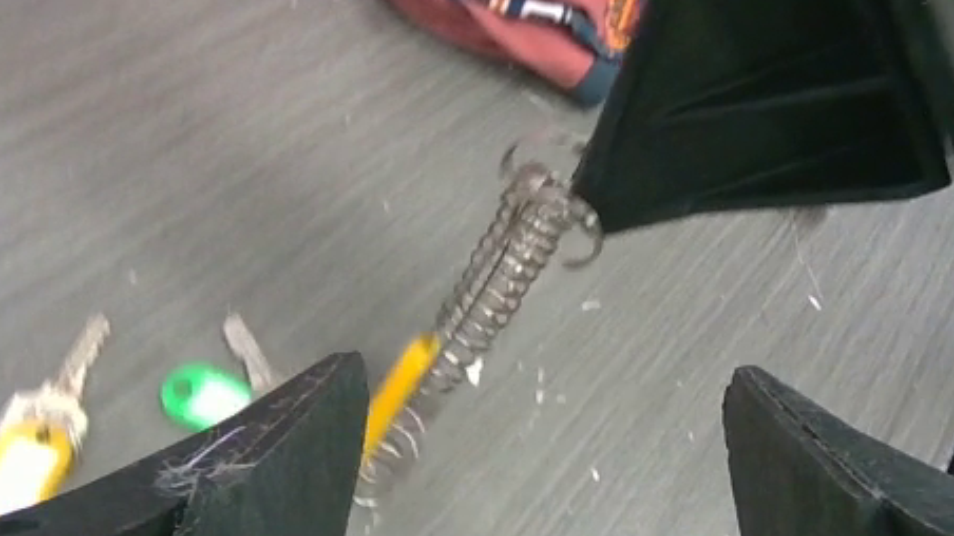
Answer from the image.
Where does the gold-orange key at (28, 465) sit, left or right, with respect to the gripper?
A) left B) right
A
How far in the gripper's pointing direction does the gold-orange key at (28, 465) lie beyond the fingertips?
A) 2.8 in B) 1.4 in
B
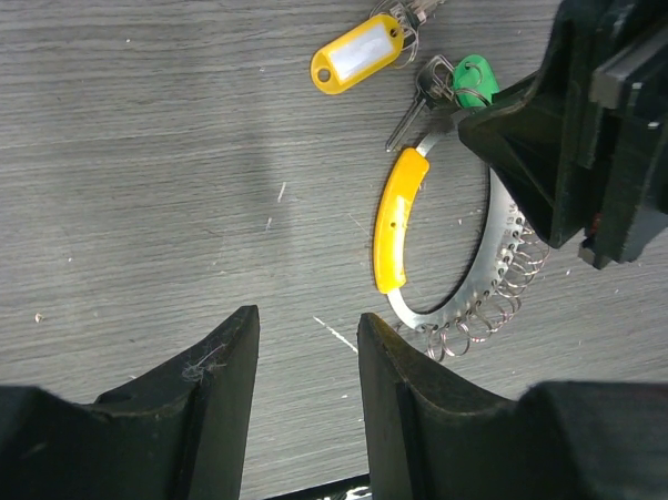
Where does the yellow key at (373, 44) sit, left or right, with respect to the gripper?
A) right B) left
A
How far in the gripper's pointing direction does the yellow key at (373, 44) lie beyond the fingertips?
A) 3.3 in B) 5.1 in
B
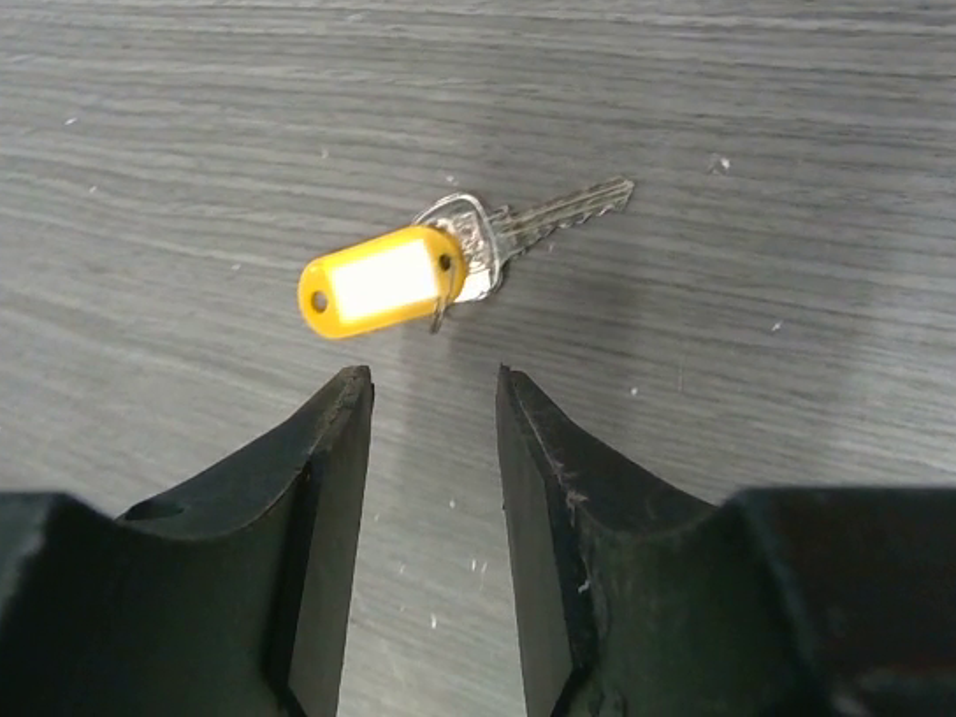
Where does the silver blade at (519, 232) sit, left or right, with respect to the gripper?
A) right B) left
A
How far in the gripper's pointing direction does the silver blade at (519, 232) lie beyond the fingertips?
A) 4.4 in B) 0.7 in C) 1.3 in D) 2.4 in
C
